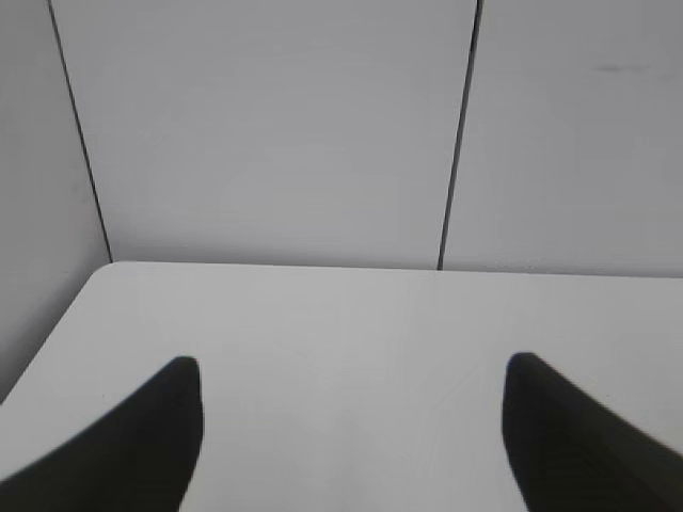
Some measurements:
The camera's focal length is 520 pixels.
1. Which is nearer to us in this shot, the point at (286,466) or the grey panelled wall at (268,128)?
point at (286,466)
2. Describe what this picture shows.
Two dark, blurry gripper fingers reach in from the bottom corners over an empty white surface, with plain grey panels separated by dark seams standing behind it.
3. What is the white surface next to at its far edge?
The white surface is next to upright grey panels.
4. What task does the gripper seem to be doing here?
No clear task; the gripper is empty
